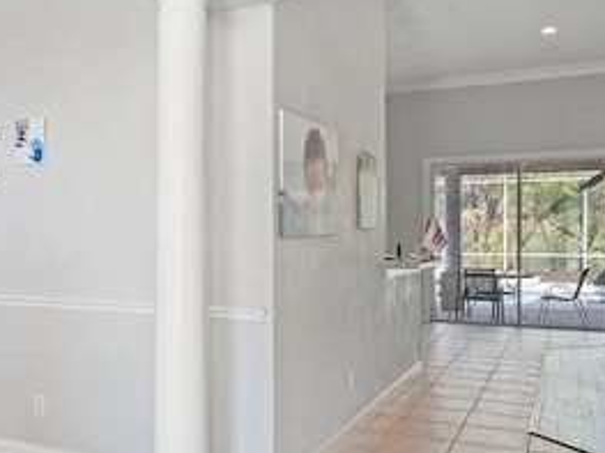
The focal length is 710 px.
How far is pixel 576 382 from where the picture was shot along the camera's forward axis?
6.39 m

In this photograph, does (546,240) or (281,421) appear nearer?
(281,421)

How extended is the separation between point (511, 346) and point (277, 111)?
19.6 feet

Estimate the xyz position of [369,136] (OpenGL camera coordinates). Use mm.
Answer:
(443, 626, -5116)

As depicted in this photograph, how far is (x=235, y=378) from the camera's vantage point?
132 inches

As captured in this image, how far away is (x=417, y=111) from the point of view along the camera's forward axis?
1063 cm

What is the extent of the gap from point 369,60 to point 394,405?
8.26 ft

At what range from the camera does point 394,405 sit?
5.37 m

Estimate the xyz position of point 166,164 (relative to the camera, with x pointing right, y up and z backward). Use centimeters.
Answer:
(-56, 25, -286)

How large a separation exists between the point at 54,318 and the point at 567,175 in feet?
27.0

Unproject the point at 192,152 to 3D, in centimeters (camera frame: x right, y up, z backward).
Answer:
(-46, 30, -286)

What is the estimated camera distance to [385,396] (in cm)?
550

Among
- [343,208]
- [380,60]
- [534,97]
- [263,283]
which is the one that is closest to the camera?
[263,283]

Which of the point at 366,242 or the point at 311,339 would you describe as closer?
the point at 311,339

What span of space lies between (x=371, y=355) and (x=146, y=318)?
6.77 feet

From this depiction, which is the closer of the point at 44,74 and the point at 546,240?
the point at 44,74

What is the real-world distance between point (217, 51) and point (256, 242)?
0.92 metres

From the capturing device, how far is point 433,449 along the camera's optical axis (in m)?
4.35

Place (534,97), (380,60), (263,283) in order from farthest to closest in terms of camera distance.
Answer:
(534,97), (380,60), (263,283)

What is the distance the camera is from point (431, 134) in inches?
415

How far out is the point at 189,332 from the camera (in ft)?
9.37

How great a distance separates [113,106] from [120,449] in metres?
1.78

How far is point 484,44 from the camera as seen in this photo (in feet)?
28.8
